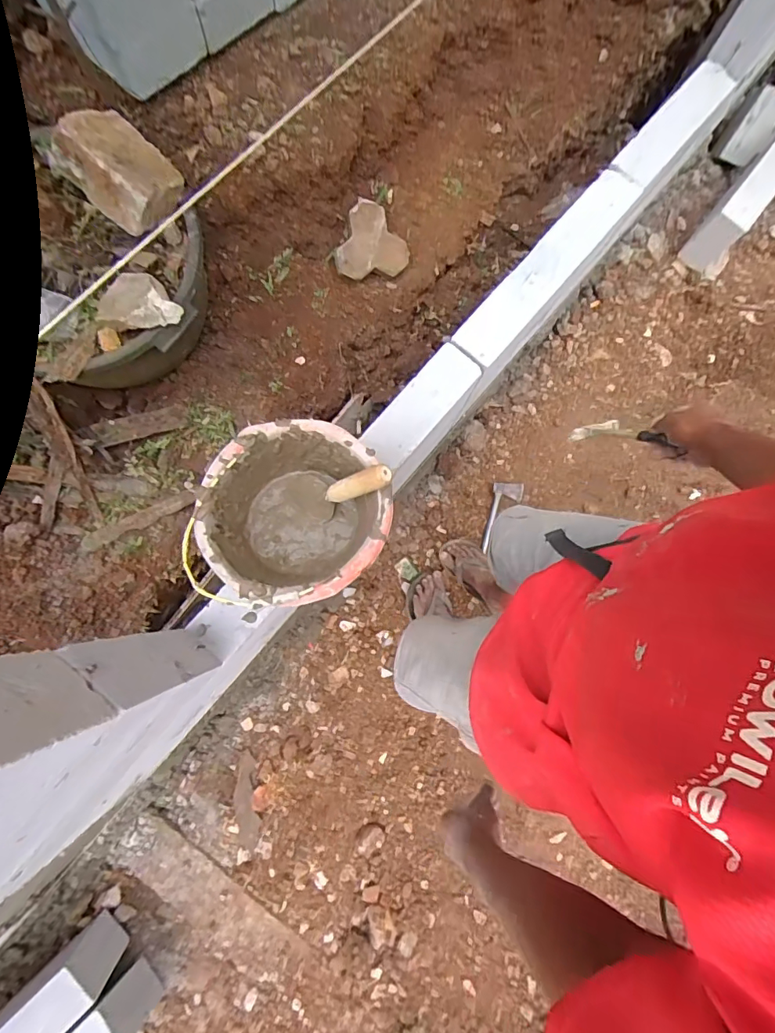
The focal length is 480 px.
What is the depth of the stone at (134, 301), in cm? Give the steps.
Opposite edges: (96, 317), (183, 311)
True span ≈ 16.7 cm
Span in the image = √((183 − 96)² + (317 − 311)²) = 87 px
Depth = focal length × true span / span in the image = 480 × 16.7 / 87 = 92.1 cm
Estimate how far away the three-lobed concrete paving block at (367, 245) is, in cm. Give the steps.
Opposite edges: (361, 198), (361, 280)
True span ≈ 21.7 cm
Span in the image = 280 − 198 = 82 px
Depth = focal length × true span / span in the image = 480 × 21.7 / 82 = 127.0 cm
